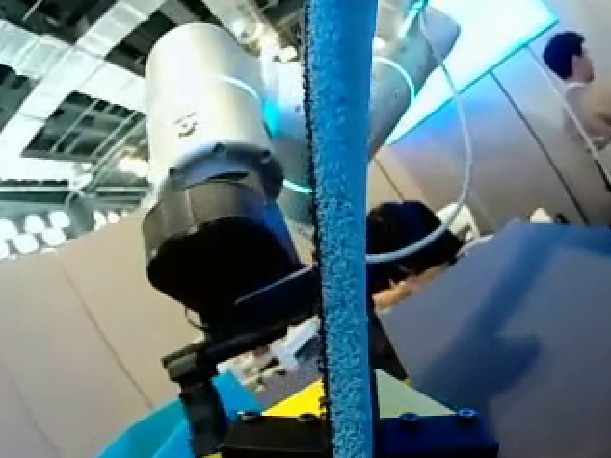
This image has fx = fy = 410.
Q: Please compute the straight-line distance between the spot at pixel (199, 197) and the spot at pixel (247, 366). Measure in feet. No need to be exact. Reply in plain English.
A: Best guess: 6 feet.
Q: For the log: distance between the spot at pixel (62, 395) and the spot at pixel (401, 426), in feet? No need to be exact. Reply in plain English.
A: ~7 feet
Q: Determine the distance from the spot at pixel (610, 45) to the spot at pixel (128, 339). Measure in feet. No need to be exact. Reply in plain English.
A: I get 11 feet.
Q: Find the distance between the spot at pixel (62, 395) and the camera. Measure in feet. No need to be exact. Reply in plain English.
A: Maybe 6 feet.
